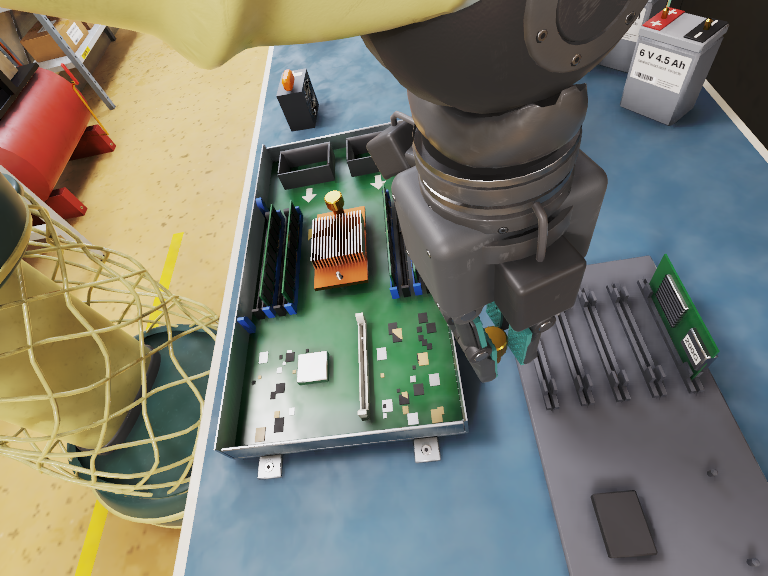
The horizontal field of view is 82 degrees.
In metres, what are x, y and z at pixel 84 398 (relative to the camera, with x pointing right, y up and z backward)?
(-0.707, -0.261, -1.035)

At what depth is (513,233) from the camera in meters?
0.178

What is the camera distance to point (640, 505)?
1.018ft

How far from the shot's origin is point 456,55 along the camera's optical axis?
10.5cm

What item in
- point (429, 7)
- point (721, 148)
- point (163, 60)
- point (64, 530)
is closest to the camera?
point (429, 7)

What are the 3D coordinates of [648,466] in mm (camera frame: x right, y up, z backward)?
(199, -135, -331)

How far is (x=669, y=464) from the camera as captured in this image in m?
0.329

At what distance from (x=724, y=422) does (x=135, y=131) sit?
2861 millimetres

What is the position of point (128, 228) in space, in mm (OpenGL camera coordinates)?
(-1160, 270, -1991)

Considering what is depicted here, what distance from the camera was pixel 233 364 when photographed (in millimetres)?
424

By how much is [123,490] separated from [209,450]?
2.665 feet

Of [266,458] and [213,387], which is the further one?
[213,387]

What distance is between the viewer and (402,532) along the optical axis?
343mm

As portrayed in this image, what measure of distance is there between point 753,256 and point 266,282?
0.478 m

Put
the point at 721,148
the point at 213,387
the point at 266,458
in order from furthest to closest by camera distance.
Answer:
1. the point at 721,148
2. the point at 213,387
3. the point at 266,458

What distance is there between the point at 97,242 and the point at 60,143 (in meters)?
0.492

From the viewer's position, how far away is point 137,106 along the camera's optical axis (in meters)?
2.614

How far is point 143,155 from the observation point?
2304mm

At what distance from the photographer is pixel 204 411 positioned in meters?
0.436

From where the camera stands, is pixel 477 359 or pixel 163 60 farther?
pixel 163 60

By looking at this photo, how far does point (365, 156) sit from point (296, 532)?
0.447 m

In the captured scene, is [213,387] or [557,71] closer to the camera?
[557,71]

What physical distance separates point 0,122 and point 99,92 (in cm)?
86.9
